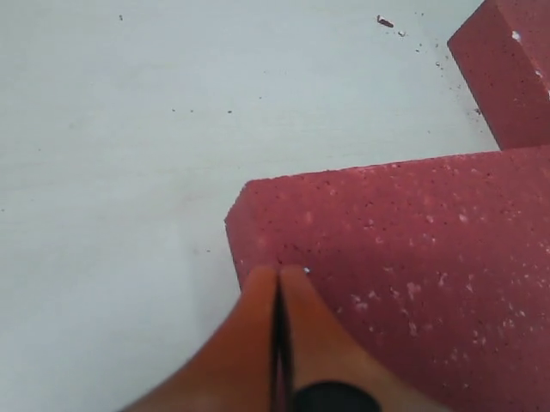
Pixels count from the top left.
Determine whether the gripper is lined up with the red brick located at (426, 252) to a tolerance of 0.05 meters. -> No
